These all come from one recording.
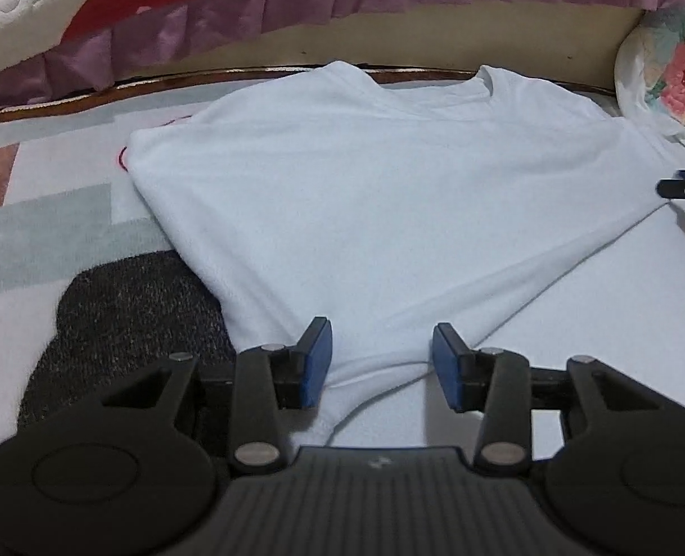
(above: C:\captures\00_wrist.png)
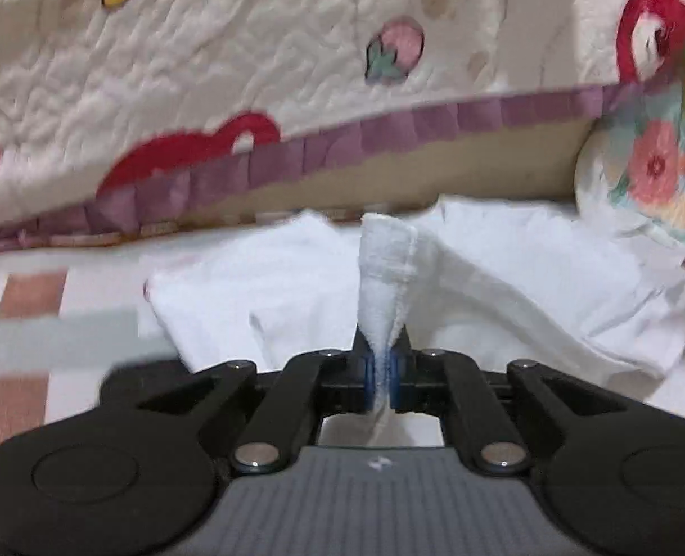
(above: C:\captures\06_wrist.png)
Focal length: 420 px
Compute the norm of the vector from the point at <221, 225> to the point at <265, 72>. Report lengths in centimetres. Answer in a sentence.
Measured point to point, the point at <221, 225> and the point at <265, 72> are 16.4 cm apart.
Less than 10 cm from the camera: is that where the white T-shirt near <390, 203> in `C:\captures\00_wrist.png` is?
No
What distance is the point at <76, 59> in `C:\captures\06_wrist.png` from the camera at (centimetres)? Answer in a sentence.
The point at <76, 59> in `C:\captures\06_wrist.png` has a depth from the camera of 28.2 cm.
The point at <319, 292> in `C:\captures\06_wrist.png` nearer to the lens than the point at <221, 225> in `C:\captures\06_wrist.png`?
Yes
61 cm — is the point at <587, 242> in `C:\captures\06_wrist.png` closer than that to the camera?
Yes
